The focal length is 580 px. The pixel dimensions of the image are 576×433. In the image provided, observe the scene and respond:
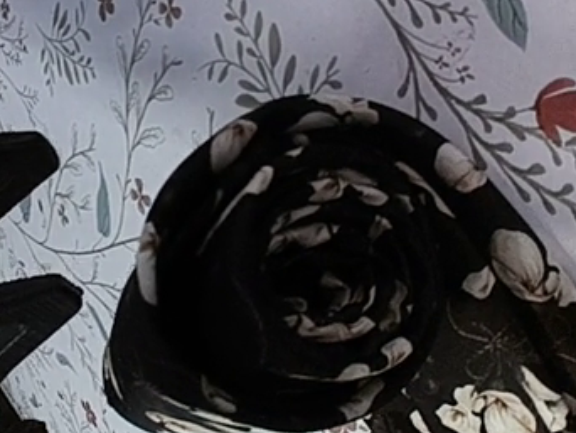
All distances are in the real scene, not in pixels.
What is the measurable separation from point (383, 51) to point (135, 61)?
4.29 inches

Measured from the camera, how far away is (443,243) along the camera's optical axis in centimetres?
11.9

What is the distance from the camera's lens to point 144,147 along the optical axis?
0.209 m

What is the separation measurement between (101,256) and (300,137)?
0.580 ft

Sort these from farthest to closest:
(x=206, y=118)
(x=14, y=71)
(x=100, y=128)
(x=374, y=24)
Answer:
(x=14, y=71) > (x=100, y=128) > (x=206, y=118) > (x=374, y=24)

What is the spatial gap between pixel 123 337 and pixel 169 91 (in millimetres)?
114

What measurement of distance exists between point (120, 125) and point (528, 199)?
0.527ft

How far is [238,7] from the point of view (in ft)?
0.507

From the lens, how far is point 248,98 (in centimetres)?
16.1

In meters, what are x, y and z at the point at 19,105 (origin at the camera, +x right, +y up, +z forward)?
(-0.154, 0.062, 0.300)

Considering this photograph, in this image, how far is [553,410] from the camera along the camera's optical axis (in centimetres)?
10.6

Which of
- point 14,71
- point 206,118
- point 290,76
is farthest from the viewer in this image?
point 14,71

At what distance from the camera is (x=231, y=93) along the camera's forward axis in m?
0.166

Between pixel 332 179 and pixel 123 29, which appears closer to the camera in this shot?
pixel 332 179

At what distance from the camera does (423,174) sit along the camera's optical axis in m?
0.120

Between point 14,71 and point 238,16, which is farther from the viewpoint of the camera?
point 14,71

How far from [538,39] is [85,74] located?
7.50 inches

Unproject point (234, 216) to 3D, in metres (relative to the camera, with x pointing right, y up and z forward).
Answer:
(-0.009, 0.000, 0.095)

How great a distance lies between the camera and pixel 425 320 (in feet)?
0.360

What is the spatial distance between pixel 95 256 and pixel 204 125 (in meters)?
0.119

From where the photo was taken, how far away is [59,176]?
276mm

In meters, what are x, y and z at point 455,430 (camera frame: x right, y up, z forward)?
(0.039, -0.049, 0.124)
